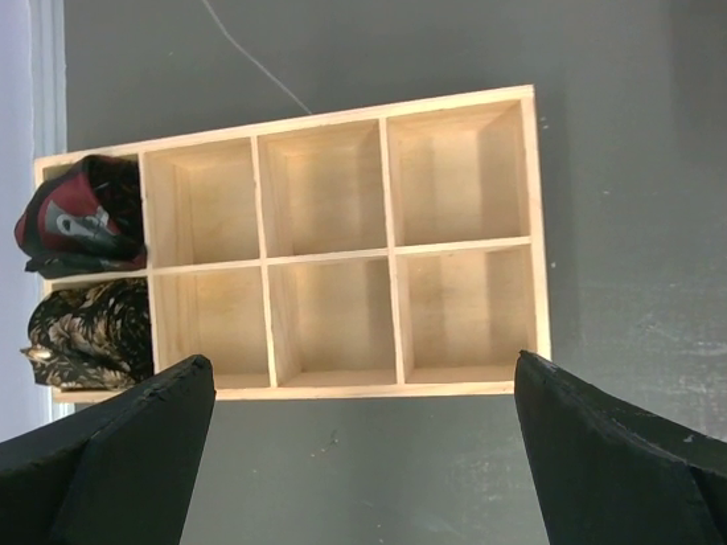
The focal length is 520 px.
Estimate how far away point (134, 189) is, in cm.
32.4
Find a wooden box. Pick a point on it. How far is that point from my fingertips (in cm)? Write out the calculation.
Where the fingertips would meet: at (361, 366), depth ≈ 14.9 cm
Wooden box: at (344, 253), depth ≈ 28.9 cm
Forward = object depth − fingertip depth = 28.9 − 14.9 = 14.0 cm
Right of the fingertips ≈ -0.9 cm
Down from the fingertips ≈ -4.5 cm
Distance = √(forward² + right² + down²) = √(14.0² + (-0.9)² + (-4.5)²) = 14.7 cm
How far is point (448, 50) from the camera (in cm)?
32.3
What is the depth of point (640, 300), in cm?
30.3
